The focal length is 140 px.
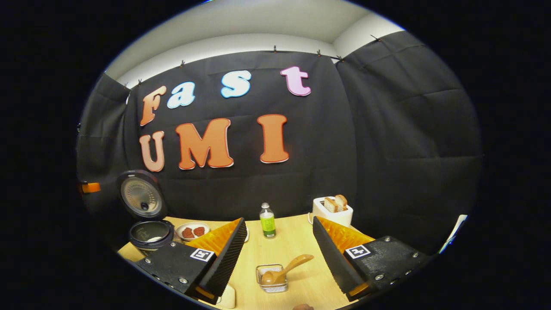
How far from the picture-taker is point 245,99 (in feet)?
2.416

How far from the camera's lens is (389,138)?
592mm

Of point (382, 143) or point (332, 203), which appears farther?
point (382, 143)

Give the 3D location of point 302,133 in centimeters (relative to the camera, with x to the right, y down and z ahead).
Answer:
(15.1, -16.2, 79.0)

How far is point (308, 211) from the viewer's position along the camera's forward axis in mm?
825

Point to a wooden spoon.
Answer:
(284,269)

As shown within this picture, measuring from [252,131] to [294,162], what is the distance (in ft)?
1.033

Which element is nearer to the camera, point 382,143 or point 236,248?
point 236,248

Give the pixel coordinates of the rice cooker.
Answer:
(148, 234)

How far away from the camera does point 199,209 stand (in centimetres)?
74.1

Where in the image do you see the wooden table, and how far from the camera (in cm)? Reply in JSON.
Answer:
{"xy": [297, 241], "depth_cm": 49.4}

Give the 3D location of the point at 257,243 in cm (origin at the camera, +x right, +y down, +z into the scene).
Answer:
(-8.5, 43.3, 49.7)

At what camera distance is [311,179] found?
0.813 metres

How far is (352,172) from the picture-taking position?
2.779 ft

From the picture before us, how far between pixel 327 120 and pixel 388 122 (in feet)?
1.314

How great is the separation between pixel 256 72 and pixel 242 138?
1.697 feet

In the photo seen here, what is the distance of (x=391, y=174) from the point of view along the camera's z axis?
1.926 ft

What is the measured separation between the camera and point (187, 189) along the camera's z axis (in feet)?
2.374

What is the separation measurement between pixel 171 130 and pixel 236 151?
1.603 ft
